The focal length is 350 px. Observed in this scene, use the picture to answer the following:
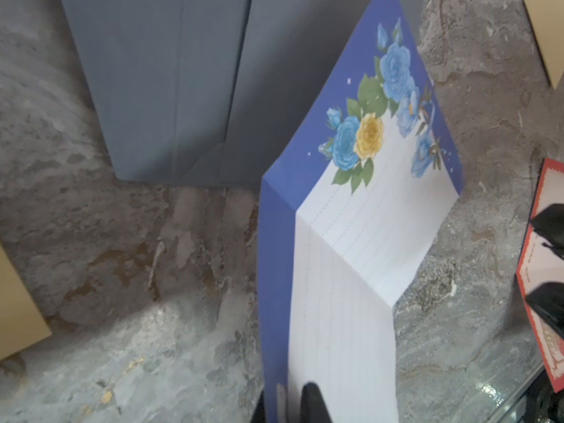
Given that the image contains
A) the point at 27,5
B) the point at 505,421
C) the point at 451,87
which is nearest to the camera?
the point at 27,5

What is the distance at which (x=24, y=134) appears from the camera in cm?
9.2

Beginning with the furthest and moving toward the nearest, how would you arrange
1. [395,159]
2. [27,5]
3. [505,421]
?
[505,421] > [395,159] > [27,5]

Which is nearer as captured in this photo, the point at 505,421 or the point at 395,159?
the point at 395,159

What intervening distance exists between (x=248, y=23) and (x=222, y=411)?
0.140 metres

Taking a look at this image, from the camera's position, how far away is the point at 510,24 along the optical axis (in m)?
0.199

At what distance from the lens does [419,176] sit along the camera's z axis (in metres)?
0.164

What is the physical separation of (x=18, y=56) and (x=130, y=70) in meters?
0.025

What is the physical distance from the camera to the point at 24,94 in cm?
9.1

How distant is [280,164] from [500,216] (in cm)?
19.7

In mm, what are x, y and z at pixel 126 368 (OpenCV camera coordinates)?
(-52, 50, 120)

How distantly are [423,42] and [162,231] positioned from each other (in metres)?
0.144

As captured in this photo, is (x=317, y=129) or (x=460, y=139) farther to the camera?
(x=460, y=139)

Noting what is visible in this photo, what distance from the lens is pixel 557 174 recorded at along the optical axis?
0.271 metres

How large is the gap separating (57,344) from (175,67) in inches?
3.40

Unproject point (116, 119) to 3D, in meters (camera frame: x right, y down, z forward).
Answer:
(-0.047, -0.025, 0.101)

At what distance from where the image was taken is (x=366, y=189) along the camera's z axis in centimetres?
14.5

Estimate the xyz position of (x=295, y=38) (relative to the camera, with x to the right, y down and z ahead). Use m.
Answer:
(0.005, -0.060, 0.127)

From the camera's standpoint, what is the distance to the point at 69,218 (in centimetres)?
10.2

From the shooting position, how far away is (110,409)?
120 mm

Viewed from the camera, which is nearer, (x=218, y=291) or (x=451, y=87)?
(x=218, y=291)

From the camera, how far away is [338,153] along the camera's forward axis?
0.429ft

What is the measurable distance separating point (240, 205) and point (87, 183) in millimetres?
49
